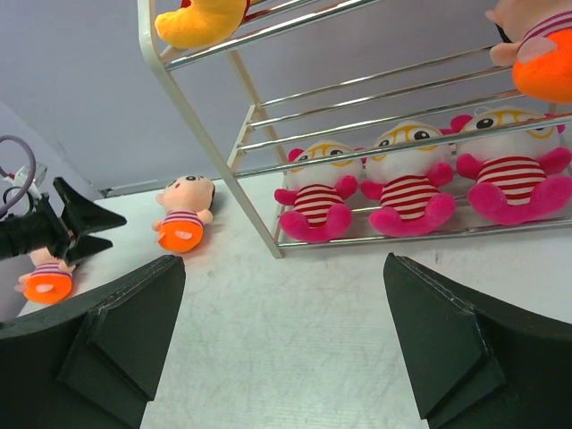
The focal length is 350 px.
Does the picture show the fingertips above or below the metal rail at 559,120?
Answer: The fingertips appear below the metal rail at 559,120 in the picture.
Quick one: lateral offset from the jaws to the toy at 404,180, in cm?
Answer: 17.2 cm right, more or less.
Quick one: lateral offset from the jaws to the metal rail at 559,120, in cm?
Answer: 27.0 cm right, more or less.
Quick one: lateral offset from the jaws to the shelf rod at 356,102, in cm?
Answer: 10.4 cm right, more or less.
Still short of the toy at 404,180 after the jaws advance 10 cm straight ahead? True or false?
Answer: True
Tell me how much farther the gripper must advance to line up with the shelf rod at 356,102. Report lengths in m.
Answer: 0.355 m or so.
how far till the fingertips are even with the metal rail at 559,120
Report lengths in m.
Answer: 0.205 m.
